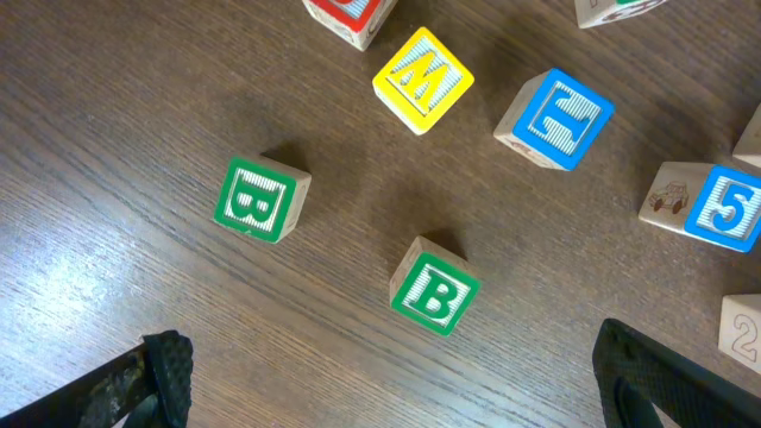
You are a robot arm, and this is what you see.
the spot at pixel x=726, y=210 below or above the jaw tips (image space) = above
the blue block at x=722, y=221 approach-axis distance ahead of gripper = 0.07 m
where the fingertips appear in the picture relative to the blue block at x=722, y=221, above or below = below
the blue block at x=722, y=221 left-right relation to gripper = right
